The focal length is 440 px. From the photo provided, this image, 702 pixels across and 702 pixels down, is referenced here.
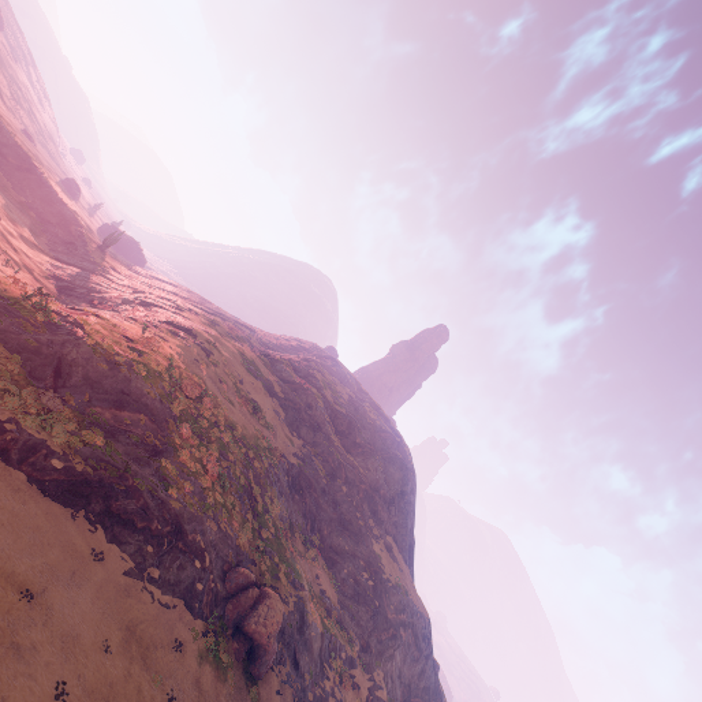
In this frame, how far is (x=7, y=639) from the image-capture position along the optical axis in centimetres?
1242

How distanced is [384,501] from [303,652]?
28265 mm

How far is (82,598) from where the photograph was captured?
1644 cm

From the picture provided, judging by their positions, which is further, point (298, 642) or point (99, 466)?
point (298, 642)

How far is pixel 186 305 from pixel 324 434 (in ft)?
81.2

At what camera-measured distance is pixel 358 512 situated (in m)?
49.3

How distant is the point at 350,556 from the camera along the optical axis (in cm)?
4334

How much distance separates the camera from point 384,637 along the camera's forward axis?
1579 inches

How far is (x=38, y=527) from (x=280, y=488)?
23.0 m

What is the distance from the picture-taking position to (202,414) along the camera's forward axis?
3046cm

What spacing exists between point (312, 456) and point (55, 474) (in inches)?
1200

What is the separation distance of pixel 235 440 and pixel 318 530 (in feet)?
50.0

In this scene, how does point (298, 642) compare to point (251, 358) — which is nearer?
point (298, 642)

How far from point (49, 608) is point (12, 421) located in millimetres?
7941

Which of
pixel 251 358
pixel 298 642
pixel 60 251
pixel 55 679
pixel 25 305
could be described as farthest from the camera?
pixel 60 251

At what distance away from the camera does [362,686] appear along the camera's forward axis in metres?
34.4

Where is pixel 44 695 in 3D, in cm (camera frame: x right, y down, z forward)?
(-870, 979, 1221)

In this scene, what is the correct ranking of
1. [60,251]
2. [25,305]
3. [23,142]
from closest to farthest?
[25,305] < [60,251] < [23,142]

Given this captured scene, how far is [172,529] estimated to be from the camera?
22.5 m

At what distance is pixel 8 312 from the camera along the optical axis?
22.1 metres

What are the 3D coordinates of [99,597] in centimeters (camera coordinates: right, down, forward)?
(-1008, 987, 1730)

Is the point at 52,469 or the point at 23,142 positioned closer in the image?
the point at 52,469

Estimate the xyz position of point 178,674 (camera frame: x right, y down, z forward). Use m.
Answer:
(-7.47, 13.95, 18.51)
